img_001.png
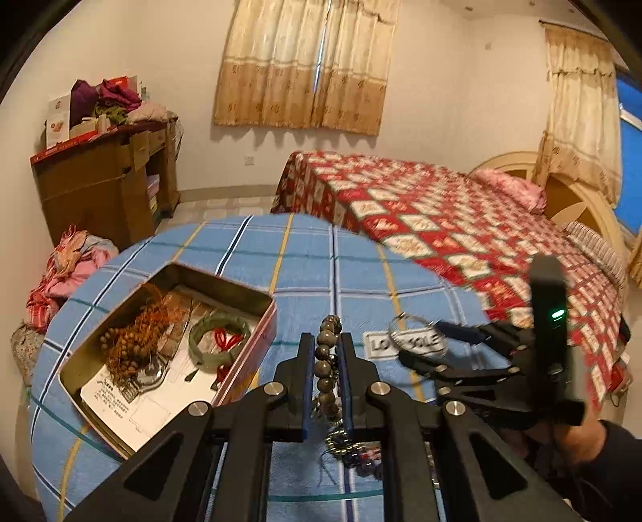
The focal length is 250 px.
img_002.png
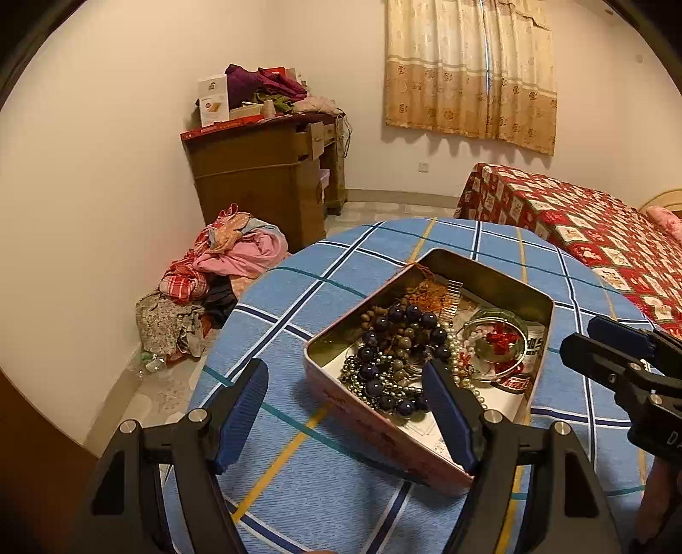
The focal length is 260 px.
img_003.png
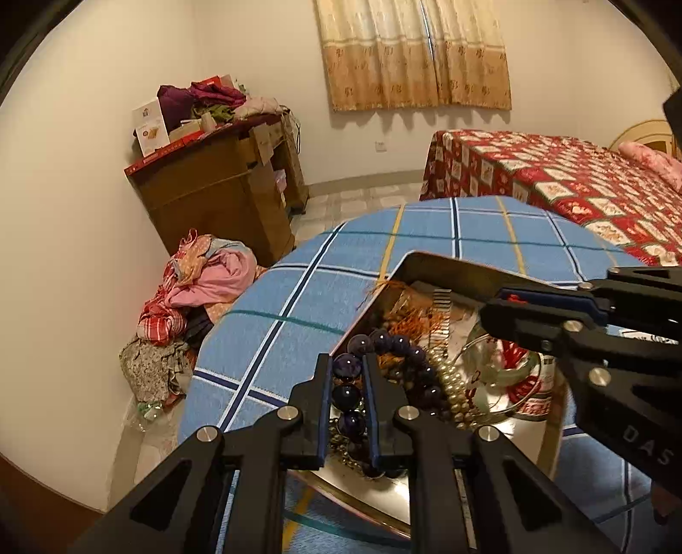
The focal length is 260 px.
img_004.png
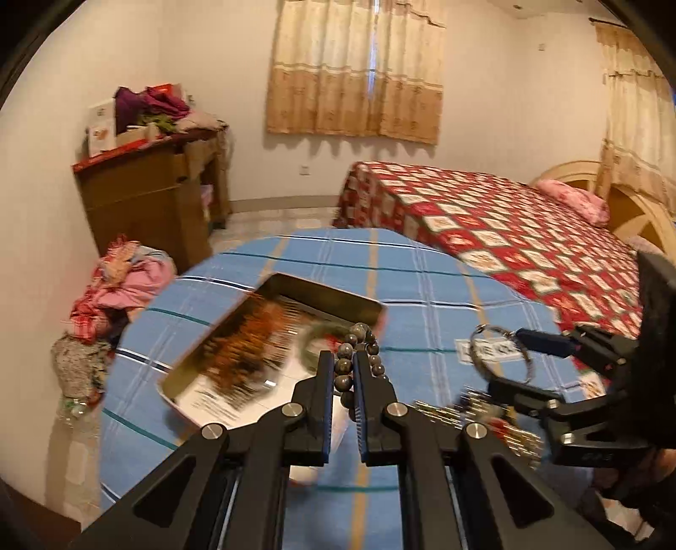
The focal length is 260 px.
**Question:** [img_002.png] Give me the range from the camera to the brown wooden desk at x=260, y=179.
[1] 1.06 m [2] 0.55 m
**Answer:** 1

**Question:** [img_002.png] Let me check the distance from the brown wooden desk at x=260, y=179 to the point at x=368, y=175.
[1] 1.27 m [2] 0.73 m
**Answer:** 1

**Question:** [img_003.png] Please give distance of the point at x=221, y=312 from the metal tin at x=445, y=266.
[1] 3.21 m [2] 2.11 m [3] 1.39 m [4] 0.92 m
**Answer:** 4

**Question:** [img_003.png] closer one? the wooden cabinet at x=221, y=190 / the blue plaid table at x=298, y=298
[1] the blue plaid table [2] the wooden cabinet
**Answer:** 1

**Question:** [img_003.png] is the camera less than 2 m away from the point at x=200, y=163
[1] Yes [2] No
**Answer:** 1

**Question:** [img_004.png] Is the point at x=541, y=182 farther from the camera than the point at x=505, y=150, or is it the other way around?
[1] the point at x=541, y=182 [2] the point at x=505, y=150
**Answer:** 2

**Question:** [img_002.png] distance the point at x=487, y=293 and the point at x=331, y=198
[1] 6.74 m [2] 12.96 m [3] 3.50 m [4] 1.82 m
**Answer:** 4

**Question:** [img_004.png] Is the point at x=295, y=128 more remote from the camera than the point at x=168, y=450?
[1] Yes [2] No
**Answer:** 1

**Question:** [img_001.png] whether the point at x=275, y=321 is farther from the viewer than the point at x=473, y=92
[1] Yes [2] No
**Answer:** 2

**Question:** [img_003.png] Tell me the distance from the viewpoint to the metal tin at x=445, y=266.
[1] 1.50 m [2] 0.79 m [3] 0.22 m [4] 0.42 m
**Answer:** 3

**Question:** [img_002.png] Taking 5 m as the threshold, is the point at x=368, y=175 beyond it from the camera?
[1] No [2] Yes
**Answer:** 1

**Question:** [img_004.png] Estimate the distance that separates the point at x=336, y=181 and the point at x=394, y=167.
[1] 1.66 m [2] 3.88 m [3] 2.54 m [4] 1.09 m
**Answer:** 4

